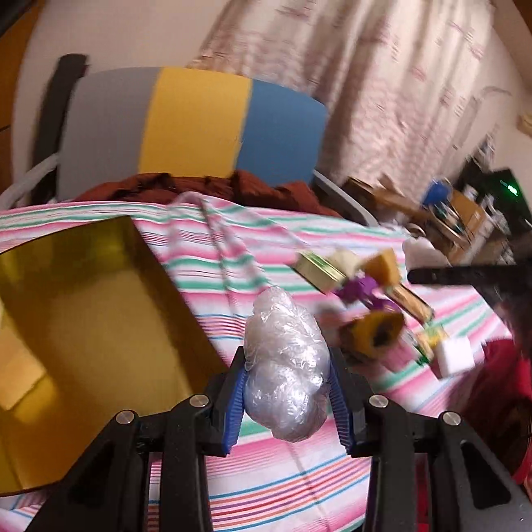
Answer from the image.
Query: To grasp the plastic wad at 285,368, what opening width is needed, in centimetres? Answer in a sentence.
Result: The estimated width of the plastic wad at 285,368 is 3.7 cm.
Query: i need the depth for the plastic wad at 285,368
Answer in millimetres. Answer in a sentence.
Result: The distance between the lens and the plastic wad at 285,368 is 100 mm.
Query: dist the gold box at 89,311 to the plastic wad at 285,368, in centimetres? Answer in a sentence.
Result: The direct distance between the gold box at 89,311 and the plastic wad at 285,368 works out to 24.4 cm.
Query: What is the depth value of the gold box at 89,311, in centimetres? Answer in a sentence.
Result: The gold box at 89,311 lies at roughly 21.2 cm from the camera.
